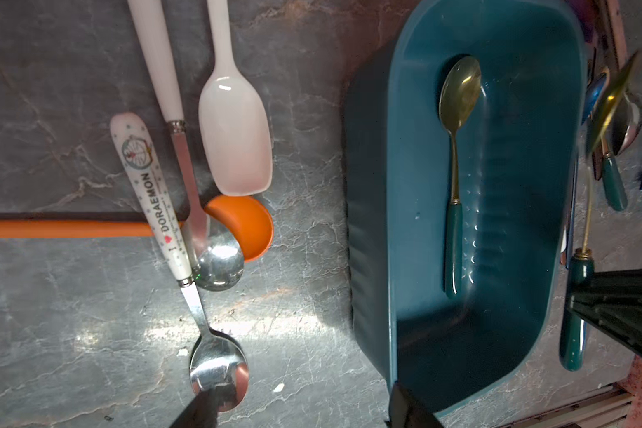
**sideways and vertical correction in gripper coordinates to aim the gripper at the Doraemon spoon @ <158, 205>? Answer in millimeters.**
73 millimeters left / 42 millimeters up.

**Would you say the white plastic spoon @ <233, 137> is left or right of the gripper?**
Left.

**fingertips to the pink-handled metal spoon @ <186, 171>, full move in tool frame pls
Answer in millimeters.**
65 millimeters left / 53 millimeters up / 90 millimeters forward.

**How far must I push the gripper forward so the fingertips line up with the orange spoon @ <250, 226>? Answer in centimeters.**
9.3 centimeters.

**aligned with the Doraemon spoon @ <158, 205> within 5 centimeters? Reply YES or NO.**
NO.

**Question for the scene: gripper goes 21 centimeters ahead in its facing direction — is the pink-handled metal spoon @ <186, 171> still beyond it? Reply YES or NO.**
NO.

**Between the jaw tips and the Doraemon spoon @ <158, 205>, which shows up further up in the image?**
The Doraemon spoon @ <158, 205>.

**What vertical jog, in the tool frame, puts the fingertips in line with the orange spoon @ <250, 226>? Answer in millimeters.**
22 millimeters up.

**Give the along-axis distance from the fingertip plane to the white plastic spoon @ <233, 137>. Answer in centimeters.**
10.1 centimeters.

